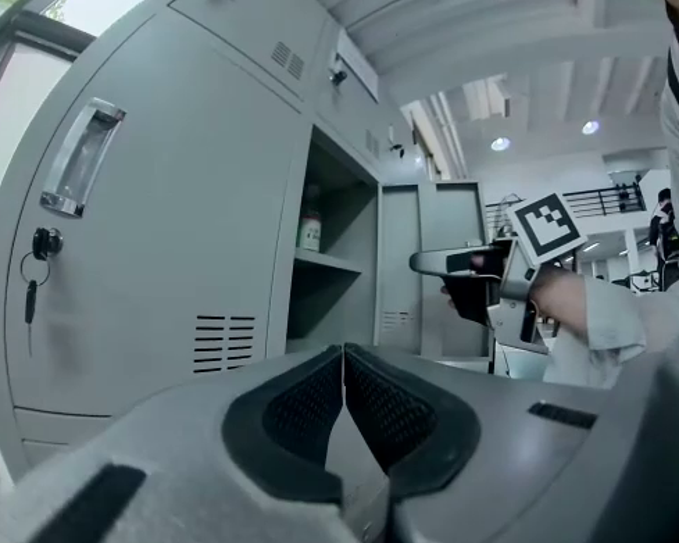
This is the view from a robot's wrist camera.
What's the camera-distance offset of the bottle located at column 310, row 231 beyond the spot at pixel column 507, row 282, in inches? Answer in a sentence. -> The front-to-back separation from the spot at pixel column 507, row 282 back to the bottle located at column 310, row 231 is 12 inches.
Any idea how far the bottle located at column 310, row 231 is from the spot at pixel column 438, row 143, in inches? Answer in a sentence. -> The distance separating the bottle located at column 310, row 231 and the spot at pixel column 438, row 143 is roughly 207 inches.
Does the spot at pixel column 438, row 127 appear deeper in the image than the spot at pixel column 365, row 297? -> yes
Could you tell me how far apart the spot at pixel column 365, row 297 and the spot at pixel column 438, row 127 really are, in inches? Answer in a sentence. -> The estimated distance from the spot at pixel column 438, row 127 to the spot at pixel column 365, row 297 is 202 inches.
From the camera's viewpoint, is the spot at pixel column 428, row 365 closer in than the spot at pixel column 458, row 77? -> yes
is the spot at pixel column 481, row 185 closer than 28 inches to the camera -> yes
distance from camera to the spot at pixel column 438, row 143, in inches? Answer in a sentence. -> Measured from the camera, the spot at pixel column 438, row 143 is 163 inches away.
